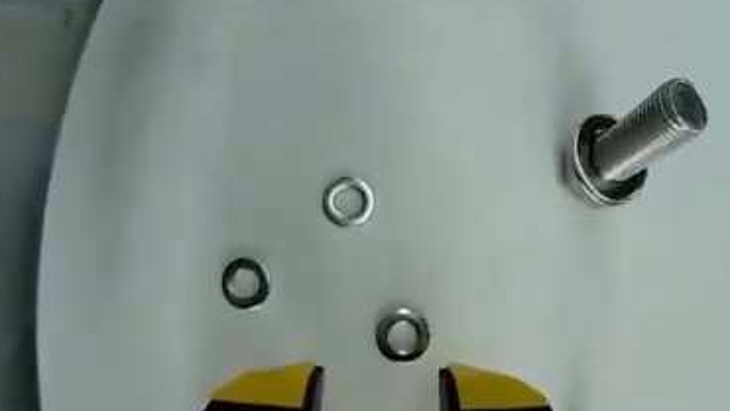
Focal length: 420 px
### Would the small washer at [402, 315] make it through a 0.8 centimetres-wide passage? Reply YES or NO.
NO

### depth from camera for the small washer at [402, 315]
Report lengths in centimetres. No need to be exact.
about 14 centimetres

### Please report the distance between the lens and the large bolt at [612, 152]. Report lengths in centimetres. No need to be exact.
about 13 centimetres

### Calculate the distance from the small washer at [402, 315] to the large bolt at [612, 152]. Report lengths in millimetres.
about 95 millimetres

